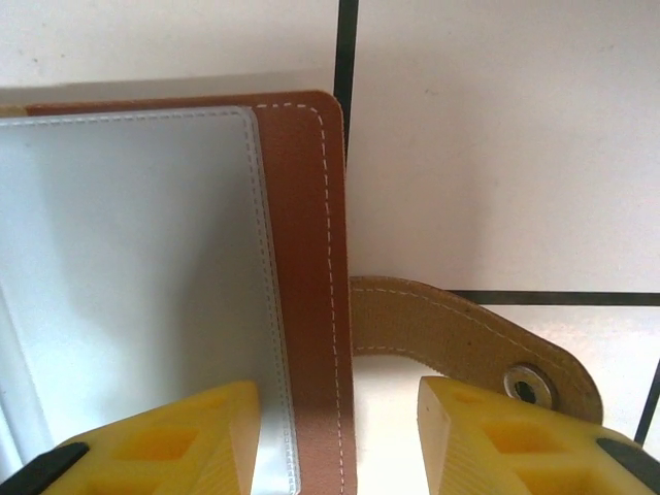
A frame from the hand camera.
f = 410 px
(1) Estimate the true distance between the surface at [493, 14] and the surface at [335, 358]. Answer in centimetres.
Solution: 8.1 cm
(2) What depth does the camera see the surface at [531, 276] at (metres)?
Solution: 0.104 m
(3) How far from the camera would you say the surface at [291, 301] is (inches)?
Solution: 3.4 in
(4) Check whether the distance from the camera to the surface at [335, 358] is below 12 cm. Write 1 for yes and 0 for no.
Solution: 1
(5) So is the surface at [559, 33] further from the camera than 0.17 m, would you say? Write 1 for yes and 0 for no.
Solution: 0
